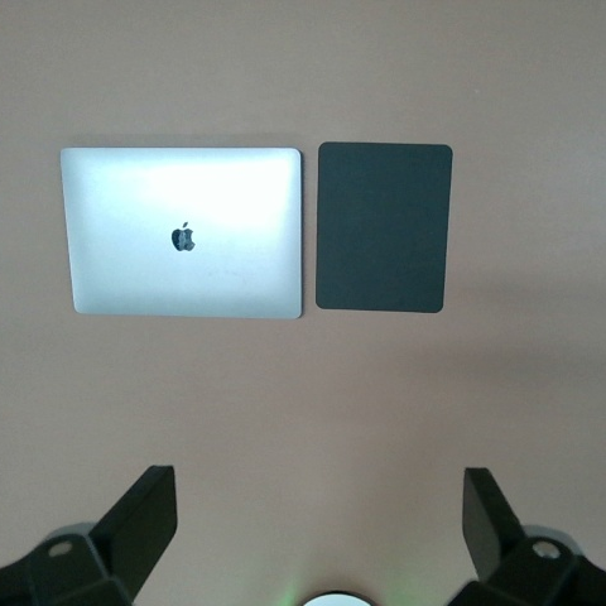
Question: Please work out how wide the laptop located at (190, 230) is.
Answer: Maybe 20.8 centimeters.

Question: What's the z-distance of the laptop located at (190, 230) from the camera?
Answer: That's 61.6 centimeters.

